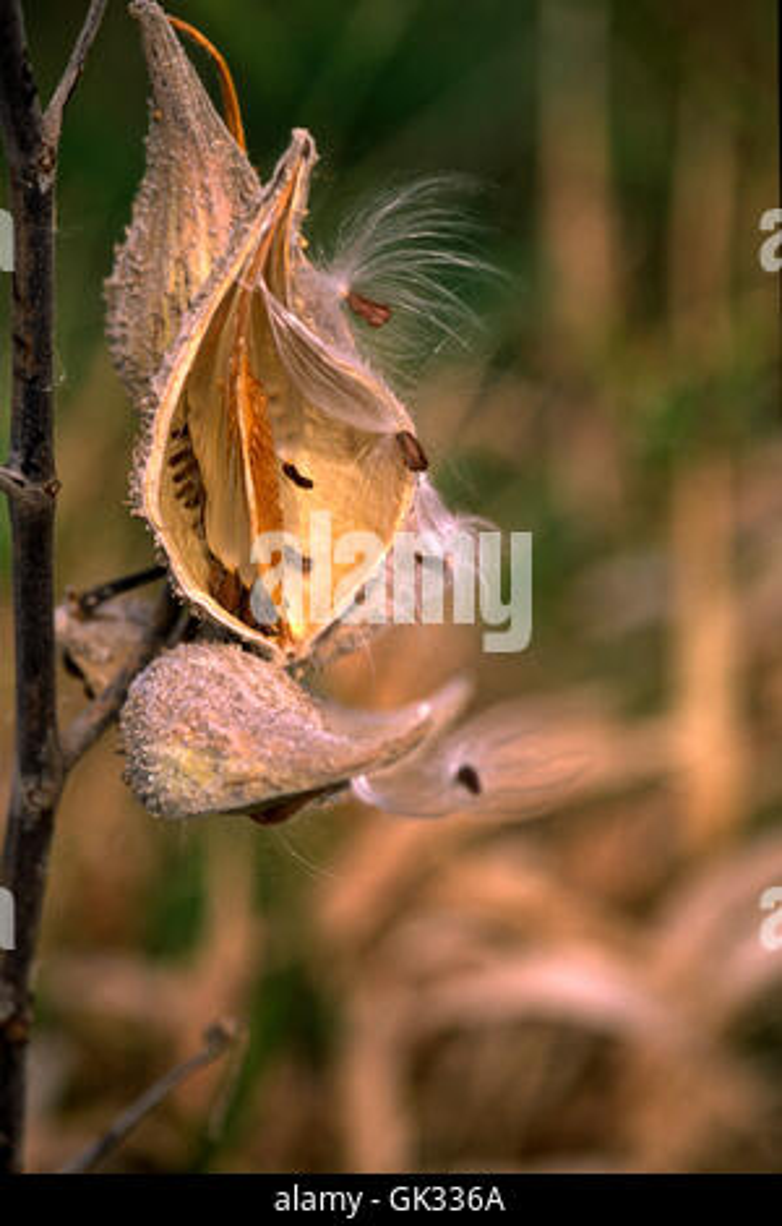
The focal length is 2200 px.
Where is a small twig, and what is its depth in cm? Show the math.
Location: (118, 687)
Opposite edges: (63, 762), (175, 603)
Span in pixels = √((175 - 63)² + (762 - 603)²) = 194 px
True span ≈ 5.0 cm
Depth = focal length × true span / span in pixels = 2200 × 5.0 / 194 = 56.7 cm
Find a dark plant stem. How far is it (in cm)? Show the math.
Location: (155, 1099)
Opposite edges: (61, 1172), (233, 1026)
Span in pixels = √((233 - 61)² + (1172 - 1026)²) = 226 px
True span ≈ 6.5 cm
Depth = focal length × true span / span in pixels = 2200 × 6.5 / 226 = 63.3 cm
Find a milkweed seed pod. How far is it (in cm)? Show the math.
Location: (254, 736)
Opposite edges: (123, 734), (436, 734)
Span in pixels = 436 - 123 = 313 px
True span ≈ 7.1 cm
Depth = focal length × true span / span in pixels = 2200 × 7.1 / 313 = 49.9 cm
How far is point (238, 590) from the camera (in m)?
0.546
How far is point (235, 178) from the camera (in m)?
0.542
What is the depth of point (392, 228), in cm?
55.7
